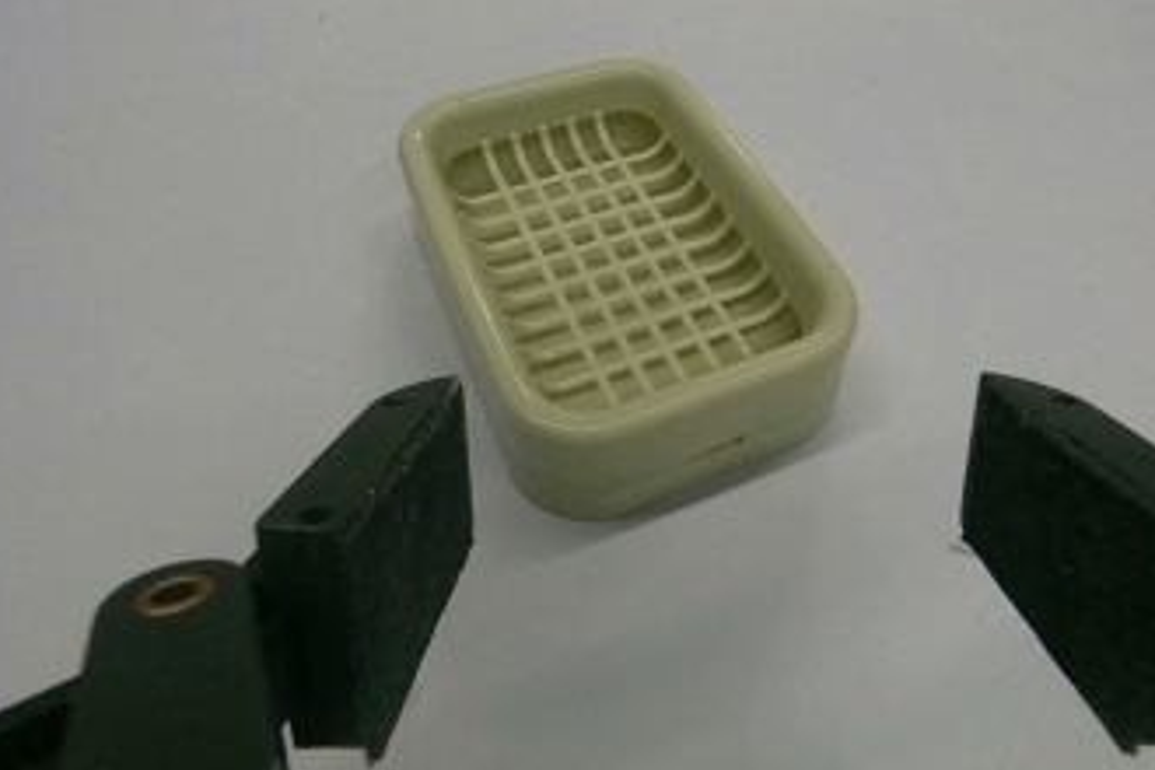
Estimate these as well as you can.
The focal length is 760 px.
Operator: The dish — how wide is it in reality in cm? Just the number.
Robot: 8.6
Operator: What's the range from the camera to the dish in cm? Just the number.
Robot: 19.5
